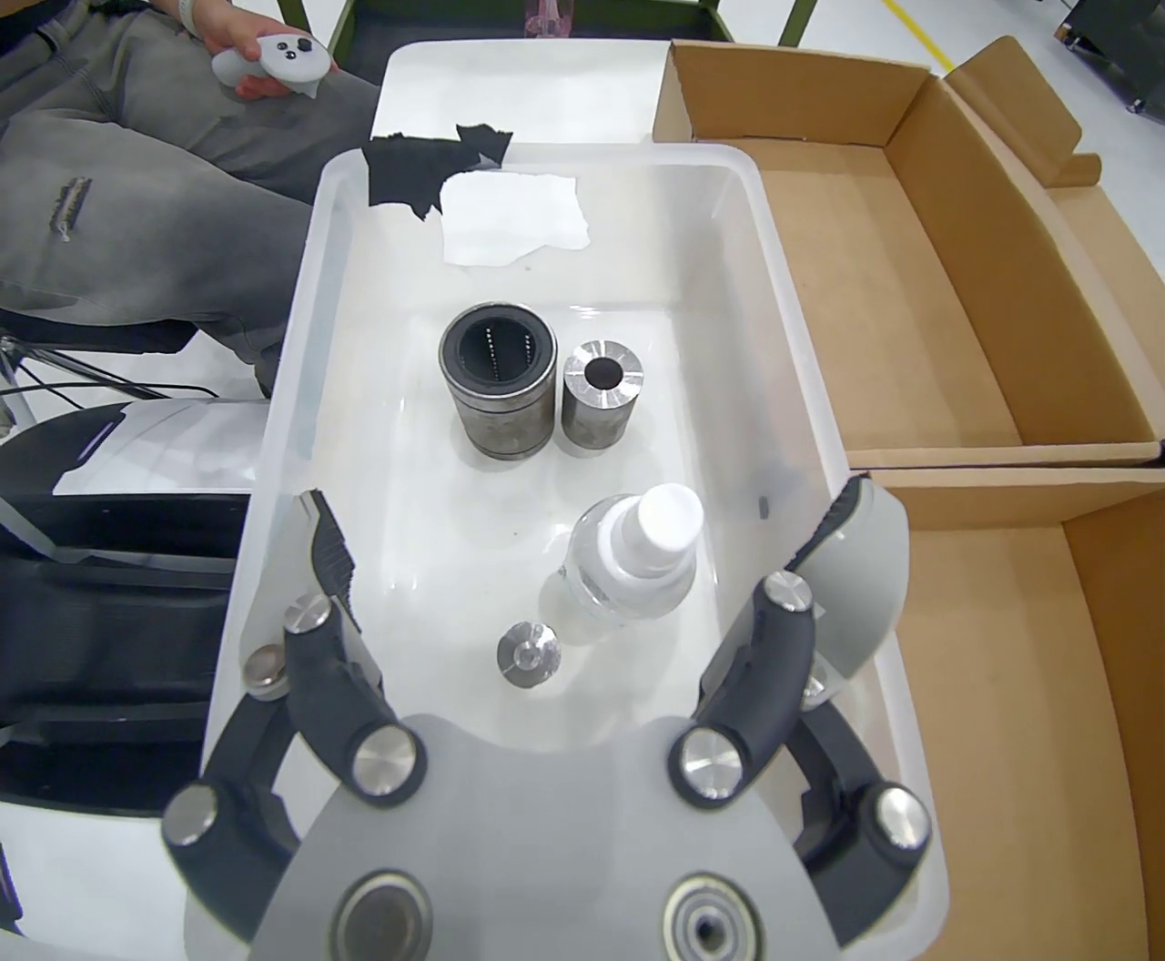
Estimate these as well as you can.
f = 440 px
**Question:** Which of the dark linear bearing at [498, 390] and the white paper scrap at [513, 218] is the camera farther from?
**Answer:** The white paper scrap is the farther one.

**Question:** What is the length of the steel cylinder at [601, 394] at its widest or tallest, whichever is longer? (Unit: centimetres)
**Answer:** Around 6.0 centimetres, longest side.

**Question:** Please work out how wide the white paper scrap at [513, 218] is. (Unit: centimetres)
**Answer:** 4.6 centimetres wide.

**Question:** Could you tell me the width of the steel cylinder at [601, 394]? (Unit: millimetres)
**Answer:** About 35 millimetres.

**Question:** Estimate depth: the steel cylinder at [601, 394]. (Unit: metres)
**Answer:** Approximately 0.204 metres.

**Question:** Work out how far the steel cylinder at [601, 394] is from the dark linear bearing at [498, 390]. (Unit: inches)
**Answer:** That's roughly 2.0 inches.

